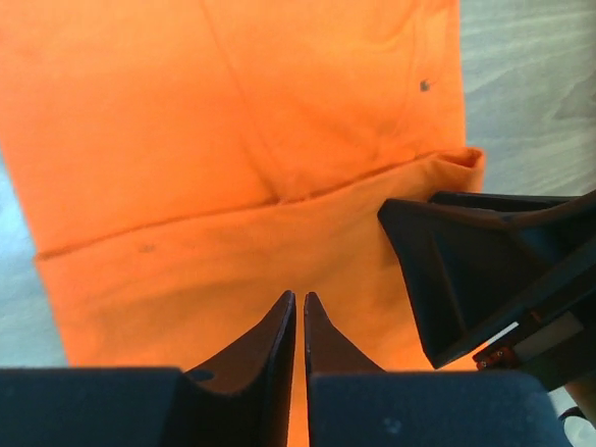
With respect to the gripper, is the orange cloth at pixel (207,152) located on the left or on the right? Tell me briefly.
Looks like left.
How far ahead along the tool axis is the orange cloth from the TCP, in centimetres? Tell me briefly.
6.1 cm ahead.
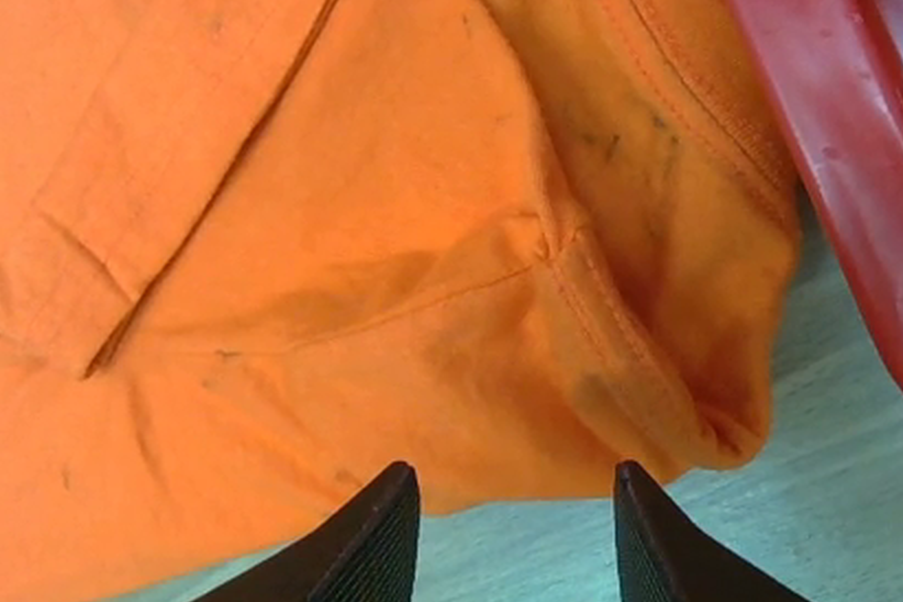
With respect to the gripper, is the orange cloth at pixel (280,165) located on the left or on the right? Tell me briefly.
Looks like left.
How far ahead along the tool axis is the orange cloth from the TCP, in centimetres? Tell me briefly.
9.8 cm ahead.
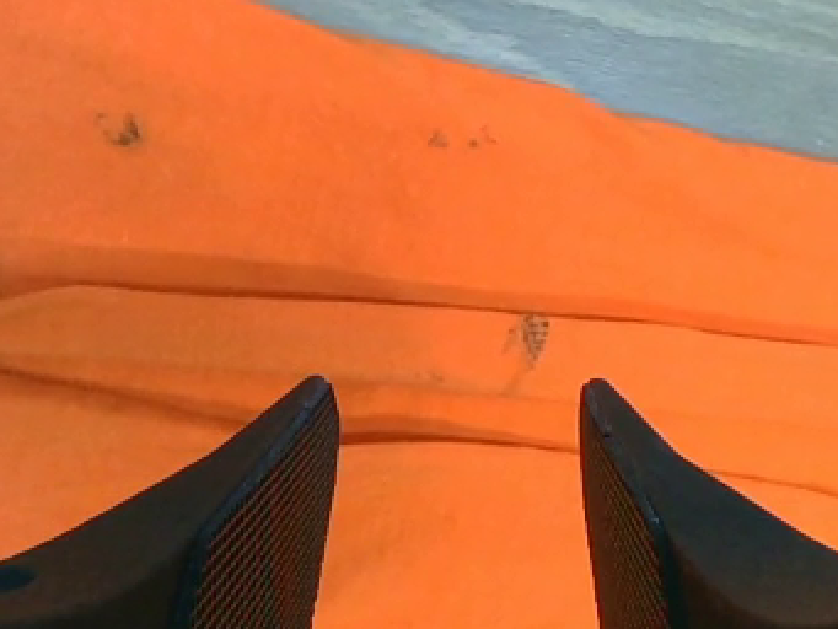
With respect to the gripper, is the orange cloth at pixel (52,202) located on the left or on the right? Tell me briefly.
Looks like left.
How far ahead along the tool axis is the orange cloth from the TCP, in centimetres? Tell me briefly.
7.3 cm ahead.
